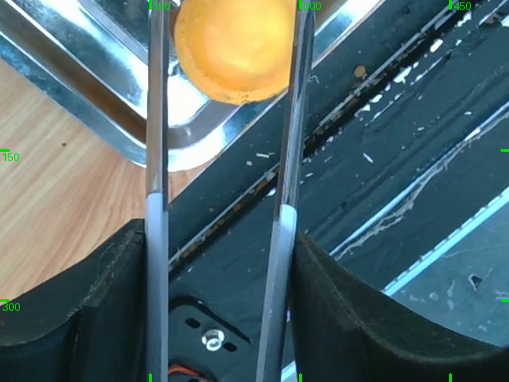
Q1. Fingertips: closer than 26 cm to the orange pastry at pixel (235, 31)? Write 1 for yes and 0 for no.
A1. 1

